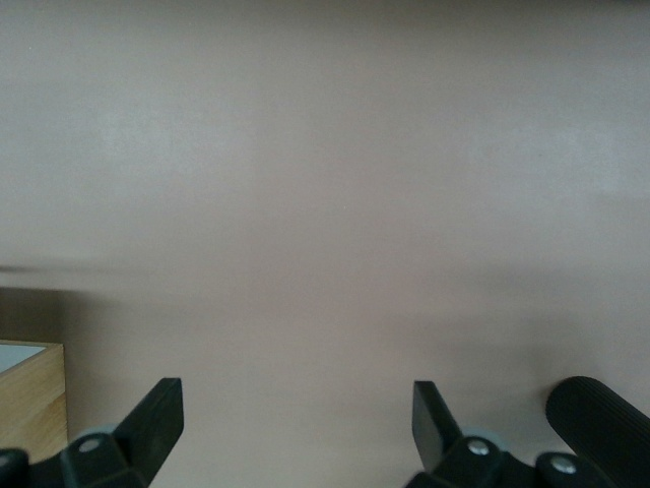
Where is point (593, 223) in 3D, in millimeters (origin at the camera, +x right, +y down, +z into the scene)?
(356, -30, 522)

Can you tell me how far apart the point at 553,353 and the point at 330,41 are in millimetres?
520

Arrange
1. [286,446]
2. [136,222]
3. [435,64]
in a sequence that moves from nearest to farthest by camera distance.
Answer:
[435,64], [136,222], [286,446]

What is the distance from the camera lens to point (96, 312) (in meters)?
0.556

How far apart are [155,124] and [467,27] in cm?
42.0

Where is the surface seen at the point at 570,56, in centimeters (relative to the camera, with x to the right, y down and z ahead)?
(30.7, -23.9, 49.3)

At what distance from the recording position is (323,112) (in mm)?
509

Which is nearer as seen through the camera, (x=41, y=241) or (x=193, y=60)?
(x=193, y=60)

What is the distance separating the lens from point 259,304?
54.8 cm

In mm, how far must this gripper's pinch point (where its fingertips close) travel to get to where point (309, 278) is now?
378

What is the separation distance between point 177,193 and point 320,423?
38.4 cm

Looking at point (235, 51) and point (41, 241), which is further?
point (41, 241)

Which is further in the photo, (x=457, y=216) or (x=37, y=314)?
(x=37, y=314)

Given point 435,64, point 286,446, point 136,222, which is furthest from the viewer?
point 286,446

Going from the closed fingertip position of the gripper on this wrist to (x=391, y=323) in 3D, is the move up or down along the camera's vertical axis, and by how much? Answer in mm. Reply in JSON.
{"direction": "down", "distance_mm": 49}

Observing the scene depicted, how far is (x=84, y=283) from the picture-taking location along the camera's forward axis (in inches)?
21.66

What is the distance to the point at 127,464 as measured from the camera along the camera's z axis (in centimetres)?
10.8

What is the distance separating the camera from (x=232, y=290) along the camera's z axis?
0.546 metres

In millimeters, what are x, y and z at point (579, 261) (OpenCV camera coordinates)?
(342, 22, 529)

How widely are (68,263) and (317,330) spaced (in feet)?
1.186

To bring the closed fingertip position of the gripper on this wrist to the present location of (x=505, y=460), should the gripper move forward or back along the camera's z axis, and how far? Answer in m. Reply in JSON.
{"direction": "back", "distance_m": 0.062}

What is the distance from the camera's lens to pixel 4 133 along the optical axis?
52.3 cm

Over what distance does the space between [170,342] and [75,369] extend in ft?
0.492

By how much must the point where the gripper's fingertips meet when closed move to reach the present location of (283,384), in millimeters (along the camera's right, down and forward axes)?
(-52, 140, 400)

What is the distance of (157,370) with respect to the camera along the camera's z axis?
1.858ft

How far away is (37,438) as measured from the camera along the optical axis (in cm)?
52.4

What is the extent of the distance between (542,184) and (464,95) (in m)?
0.157
